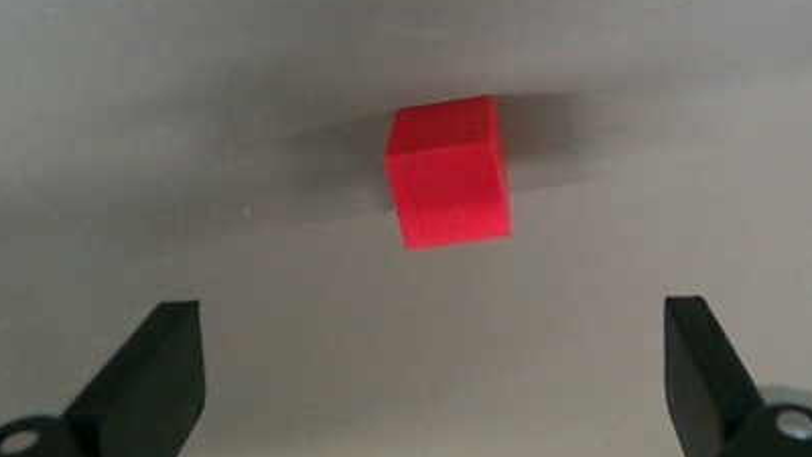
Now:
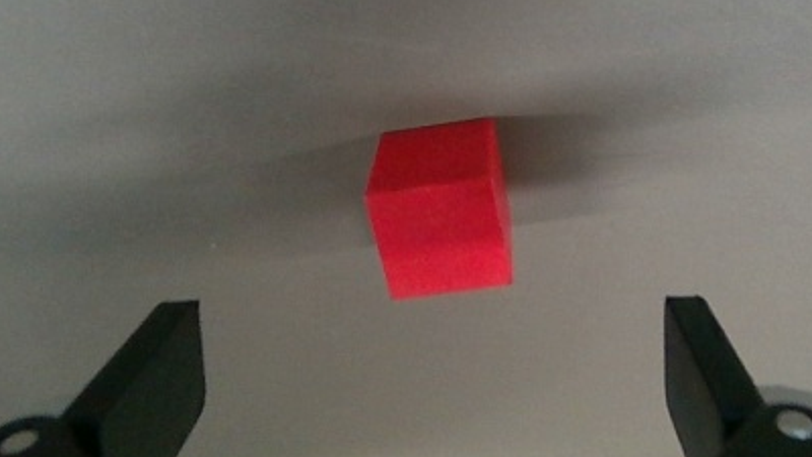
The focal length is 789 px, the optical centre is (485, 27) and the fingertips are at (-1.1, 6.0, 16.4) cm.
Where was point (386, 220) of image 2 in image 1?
[402, 178]
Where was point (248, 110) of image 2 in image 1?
[275, 94]
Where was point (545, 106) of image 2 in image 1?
[541, 86]
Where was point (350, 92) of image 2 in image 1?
[369, 73]
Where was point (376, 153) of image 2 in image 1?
[393, 124]
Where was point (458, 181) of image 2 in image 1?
[466, 144]
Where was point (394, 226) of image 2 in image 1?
[409, 183]
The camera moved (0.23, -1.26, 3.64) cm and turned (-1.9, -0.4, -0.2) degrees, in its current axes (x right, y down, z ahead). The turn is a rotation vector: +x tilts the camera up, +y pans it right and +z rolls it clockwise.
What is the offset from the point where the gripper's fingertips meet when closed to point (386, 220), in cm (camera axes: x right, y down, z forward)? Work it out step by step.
Match in image 1: (402, 178)
Lens distortion: small
With the camera's turn undone = (402, 178) rotated by (1.9, 0.4, 0.2) degrees = (408, 151)
Parallax in y = 151 - 220 = -69 px
Pixels from centre = 151 - 27 = 124 px
Depth = (focal length * move down - pixels from centre * move ahead) / parallax = (789 * (-1.26) - 124 * 3.64) / (-69) = (-994.14 - 451.36) / (-69) = -1445.5 / (-69) = 20.9 cm
Right of the camera = (x - centre x) * depth / focal length = (386 - 485) * 20.9 / 789 = -2.6 cm
Down from the camera = (y - centre y) * depth / focal length = (220 - 27) * 20.9 / 789 = 5.1 cm
Offset = (right, down, depth) - fingertips = (-2.6, 5.1, 20.9) - (-1.1, 6.0, 16.4) = (-1.5, -0.9, 4.5) cm
Would closing now pinch that exact spot? no
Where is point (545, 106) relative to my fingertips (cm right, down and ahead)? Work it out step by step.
Match in image 1: (541, 86)
Lens distortion: small
With the camera's turn undone = (541, 86) rotated by (1.9, 0.4, 0.2) degrees = (546, 60)
Parallax in y = 60 - 106 = -46 px
Pixels from centre = 60 - 27 = 33 px
Depth = (focal length * move down - pixels from centre * move ahead) / parallax = (789 * (-1.26) - 33 * 3.64) / (-46) = (-994.14 - 120.12) / (-46) = -1114.26 / (-46) = 24.2 cm
Right of the camera = (x - centre x) * depth / focal length = (545 - 485) * 24.2 / 789 = 1.8 cm
Down from the camera = (y - centre y) * depth / focal length = (106 - 27) * 24.2 / 789 = 2.4 cm
Offset = (right, down, depth) - fingertips = (1.8, 2.4, 24.2) - (-1.1, 6.0, 16.4) = (2.9, -3.6, 7.8) cm
Would closing now pinch that exact spot? no
